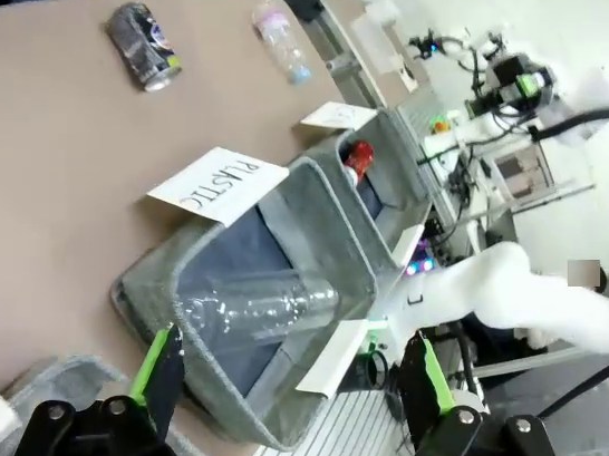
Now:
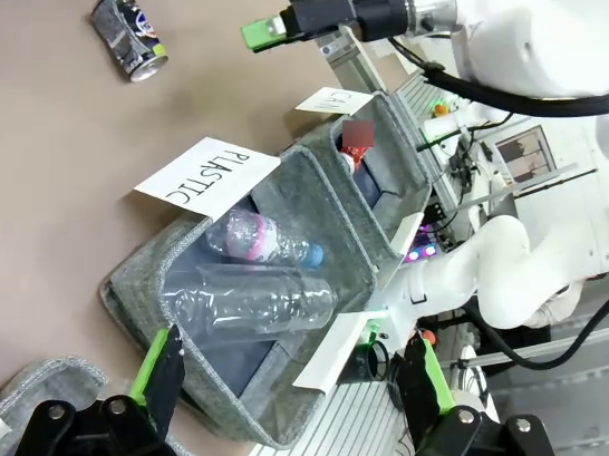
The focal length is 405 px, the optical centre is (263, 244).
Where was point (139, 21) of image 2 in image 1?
[154, 33]
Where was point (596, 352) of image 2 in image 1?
[596, 365]
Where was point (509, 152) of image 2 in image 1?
[507, 168]
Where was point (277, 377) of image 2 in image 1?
[280, 381]
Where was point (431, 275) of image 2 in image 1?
[430, 287]
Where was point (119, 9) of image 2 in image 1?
[136, 20]
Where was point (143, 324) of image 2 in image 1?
[154, 325]
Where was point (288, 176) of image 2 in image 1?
[294, 187]
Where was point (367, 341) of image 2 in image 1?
[367, 351]
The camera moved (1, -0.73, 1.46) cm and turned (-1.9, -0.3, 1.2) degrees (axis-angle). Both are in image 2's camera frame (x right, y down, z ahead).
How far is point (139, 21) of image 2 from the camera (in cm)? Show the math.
Same point in image 1: (154, 33)
Lens distortion: too large to triangulate
Depth by eye: about 41.9 cm
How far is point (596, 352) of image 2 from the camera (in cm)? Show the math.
Same point in image 1: (596, 365)
Lens distortion: too large to triangulate
Depth by eye: about 218.2 cm
